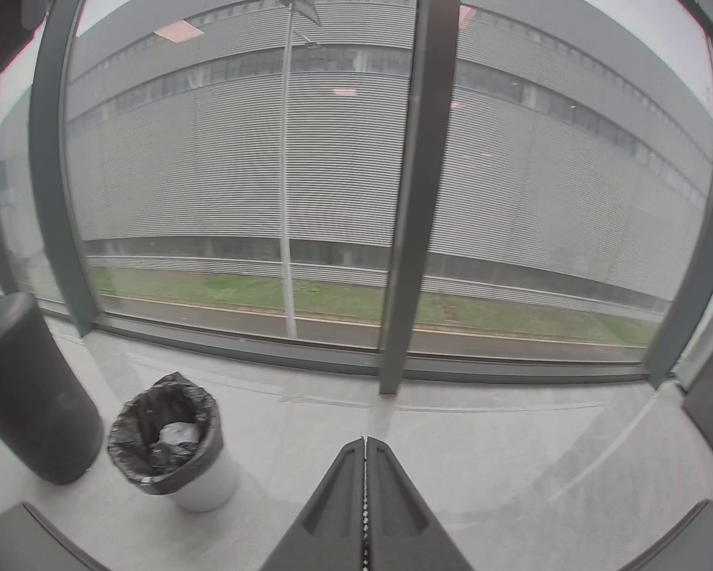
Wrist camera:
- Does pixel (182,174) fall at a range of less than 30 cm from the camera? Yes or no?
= no
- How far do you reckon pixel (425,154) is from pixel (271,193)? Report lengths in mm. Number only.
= 434
